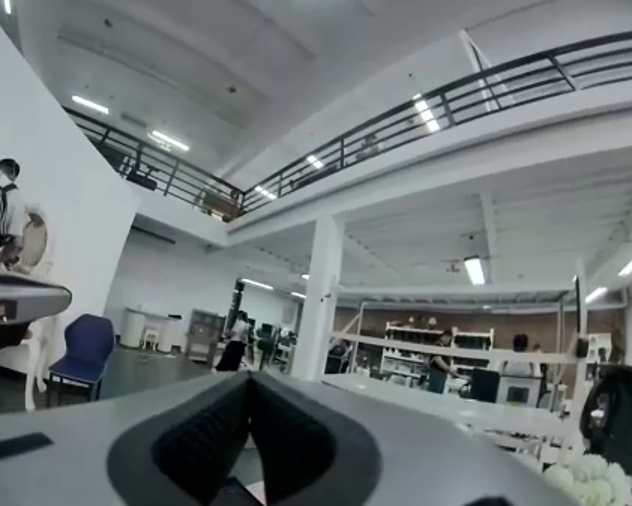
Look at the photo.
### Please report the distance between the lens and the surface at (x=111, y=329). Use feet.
approximately 4.6 feet

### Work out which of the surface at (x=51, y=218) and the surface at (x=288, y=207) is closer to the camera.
the surface at (x=51, y=218)

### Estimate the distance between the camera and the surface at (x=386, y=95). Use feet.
approximately 15.8 feet

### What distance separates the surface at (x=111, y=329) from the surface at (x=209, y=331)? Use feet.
approximately 12.1 feet

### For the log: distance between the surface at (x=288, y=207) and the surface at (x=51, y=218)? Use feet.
approximately 8.8 feet

